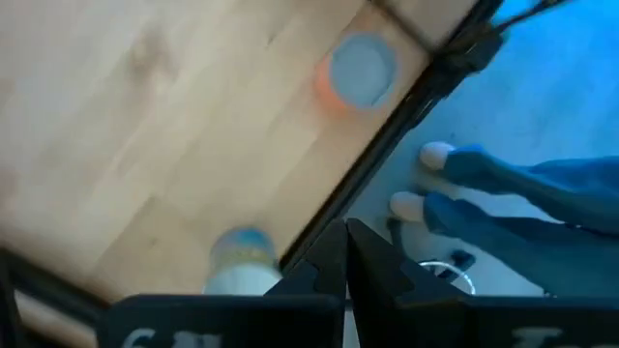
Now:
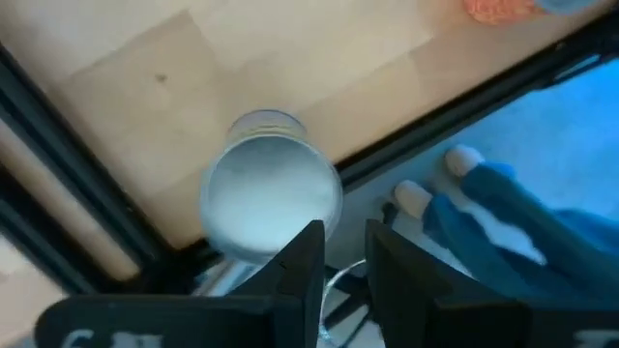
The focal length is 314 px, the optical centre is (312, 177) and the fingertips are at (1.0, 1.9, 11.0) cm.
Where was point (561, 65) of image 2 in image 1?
[415, 110]
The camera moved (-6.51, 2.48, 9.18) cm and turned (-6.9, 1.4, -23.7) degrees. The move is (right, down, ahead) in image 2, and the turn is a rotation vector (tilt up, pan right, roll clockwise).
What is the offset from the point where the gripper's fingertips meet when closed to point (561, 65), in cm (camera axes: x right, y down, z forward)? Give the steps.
Match in image 1: (415, 110)
Lens distortion: small
With the camera's turn undone = (415, 110) rotated by (6.9, -1.4, 23.7) degrees = (435, 118)
Shift in x = 435 − 561 = -126 px
Pixels from centre = 435 − 312 = 123 px
Depth = (focal length × move right − pixels from centre × move ahead) / shift = (314 × (-6.51) − 123 × 9.18) / (-126) = (-2044.14 − 1129.14) / (-126) = -3173.28 / (-126) = 25.2 cm
Right of the camera ≈ 20.3 cm
Down from the camera ≈ -9.2 cm
From the fingertips = (right, down, depth) − fingertips = (20.3, -9.2, 25.2) − (1.0, 1.9, 11.0) = (19.3, -11.1, 14.2) cm
Between the fingers? no
